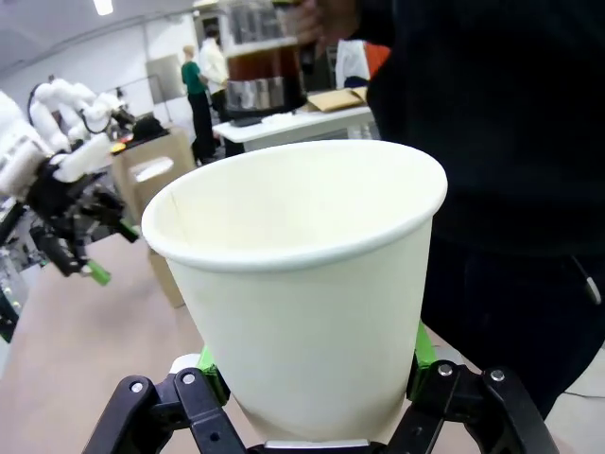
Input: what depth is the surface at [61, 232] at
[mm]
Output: 365 millimetres.
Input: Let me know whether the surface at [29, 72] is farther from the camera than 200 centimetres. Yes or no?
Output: Yes.
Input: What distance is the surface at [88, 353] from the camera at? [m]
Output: 0.41 metres.
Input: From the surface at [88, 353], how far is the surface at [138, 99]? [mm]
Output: 5980 millimetres.
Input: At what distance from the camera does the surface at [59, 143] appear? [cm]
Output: 156 centimetres.
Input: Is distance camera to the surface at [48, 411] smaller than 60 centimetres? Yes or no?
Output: Yes.
